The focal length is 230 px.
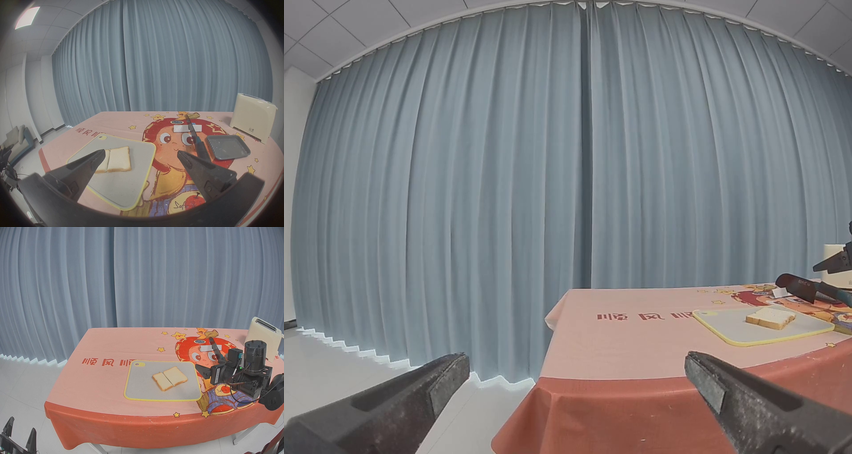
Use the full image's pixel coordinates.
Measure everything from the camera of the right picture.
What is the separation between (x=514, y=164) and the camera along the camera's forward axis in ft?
4.394

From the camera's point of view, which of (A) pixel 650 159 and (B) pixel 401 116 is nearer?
(A) pixel 650 159

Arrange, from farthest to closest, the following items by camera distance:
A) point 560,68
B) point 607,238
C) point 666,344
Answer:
point 560,68 > point 607,238 > point 666,344

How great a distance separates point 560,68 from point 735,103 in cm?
123.0

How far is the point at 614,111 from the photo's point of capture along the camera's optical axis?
52.89 inches

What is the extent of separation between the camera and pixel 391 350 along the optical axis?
132.6cm

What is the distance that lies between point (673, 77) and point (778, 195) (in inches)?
41.70

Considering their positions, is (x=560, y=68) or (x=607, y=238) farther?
(x=560, y=68)

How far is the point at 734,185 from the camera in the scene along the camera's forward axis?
126.4cm

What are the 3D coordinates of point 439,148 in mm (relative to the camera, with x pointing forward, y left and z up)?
(1407, 864, 543)

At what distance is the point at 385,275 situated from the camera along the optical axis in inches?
53.62

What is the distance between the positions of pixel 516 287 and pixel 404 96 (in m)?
1.729

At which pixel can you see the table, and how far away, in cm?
[640, 401], 19.3 cm

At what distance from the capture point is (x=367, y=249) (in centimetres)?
137.9

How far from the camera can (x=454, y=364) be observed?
8.4 centimetres

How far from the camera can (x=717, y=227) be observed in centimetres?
125.2

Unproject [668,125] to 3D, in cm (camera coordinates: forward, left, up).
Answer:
(131.7, -62.2, 63.6)

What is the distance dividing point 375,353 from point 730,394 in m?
2.236
